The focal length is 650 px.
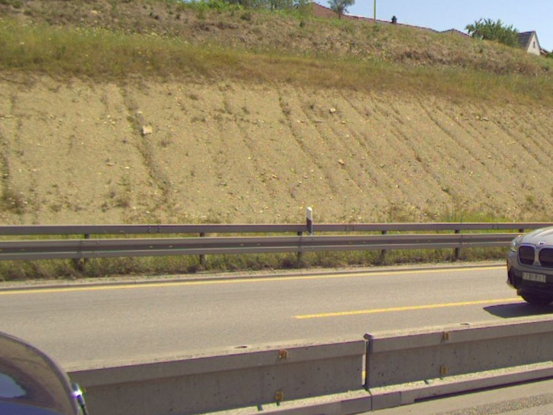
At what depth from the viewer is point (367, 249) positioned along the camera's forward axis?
46.5 ft

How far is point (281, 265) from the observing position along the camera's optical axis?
12908 millimetres

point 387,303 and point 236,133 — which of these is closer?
point 387,303

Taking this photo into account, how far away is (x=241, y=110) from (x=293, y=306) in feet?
45.8

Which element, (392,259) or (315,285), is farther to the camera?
(392,259)

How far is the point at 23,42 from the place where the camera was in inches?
852

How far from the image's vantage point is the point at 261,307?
8459 mm

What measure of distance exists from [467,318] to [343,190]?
1192 centimetres

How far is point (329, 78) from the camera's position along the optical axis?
25768 millimetres

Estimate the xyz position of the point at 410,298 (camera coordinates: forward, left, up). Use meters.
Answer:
(9.16, -1.90, -1.25)

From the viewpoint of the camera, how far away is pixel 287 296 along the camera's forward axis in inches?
370

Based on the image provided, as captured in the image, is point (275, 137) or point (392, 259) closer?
point (392, 259)

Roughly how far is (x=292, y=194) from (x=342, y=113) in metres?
6.04

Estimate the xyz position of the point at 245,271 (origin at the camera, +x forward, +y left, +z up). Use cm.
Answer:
(1213, 53, -111)

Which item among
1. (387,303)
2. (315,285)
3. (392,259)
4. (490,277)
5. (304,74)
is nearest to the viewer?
(387,303)

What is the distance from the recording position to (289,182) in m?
19.1

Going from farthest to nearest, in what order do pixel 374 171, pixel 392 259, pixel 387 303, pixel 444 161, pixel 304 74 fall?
pixel 304 74 > pixel 444 161 > pixel 374 171 > pixel 392 259 > pixel 387 303

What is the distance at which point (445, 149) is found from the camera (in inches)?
918

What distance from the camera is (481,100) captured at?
28205mm

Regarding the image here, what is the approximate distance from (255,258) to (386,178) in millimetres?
8580

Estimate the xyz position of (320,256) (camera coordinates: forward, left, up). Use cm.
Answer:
(1356, -93, -98)

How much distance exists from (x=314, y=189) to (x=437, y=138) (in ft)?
23.1

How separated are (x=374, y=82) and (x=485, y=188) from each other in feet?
24.3
